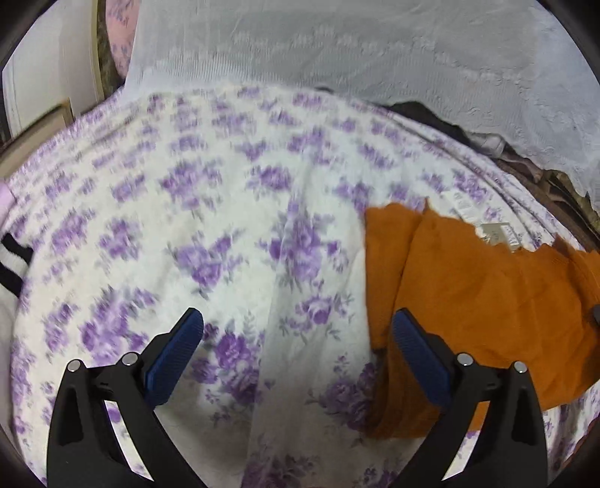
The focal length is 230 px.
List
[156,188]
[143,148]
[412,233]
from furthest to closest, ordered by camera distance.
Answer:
[143,148], [156,188], [412,233]

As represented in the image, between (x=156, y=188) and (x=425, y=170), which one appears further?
(x=425, y=170)

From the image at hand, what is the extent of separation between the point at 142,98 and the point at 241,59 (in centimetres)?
31.2

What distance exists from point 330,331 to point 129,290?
13.8 cm

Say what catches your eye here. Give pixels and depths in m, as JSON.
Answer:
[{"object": "sweater", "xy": [488, 300], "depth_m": 0.141}]

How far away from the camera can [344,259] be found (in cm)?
16.1

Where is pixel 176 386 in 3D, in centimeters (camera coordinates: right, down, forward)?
(-6.4, 7.4, 9.4)

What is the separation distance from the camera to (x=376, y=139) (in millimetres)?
301

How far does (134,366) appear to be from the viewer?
0.187ft

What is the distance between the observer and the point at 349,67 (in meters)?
0.413

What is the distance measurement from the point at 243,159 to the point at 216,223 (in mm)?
105

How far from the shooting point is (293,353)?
0.368ft

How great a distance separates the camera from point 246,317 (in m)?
0.123

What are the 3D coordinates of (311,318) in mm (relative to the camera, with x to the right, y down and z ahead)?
(8, 42, 130)

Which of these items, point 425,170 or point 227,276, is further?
point 425,170

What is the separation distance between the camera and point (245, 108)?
36.0 centimetres

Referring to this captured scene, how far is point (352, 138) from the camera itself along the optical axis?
288 mm

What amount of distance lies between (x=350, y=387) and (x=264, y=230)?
0.387 ft
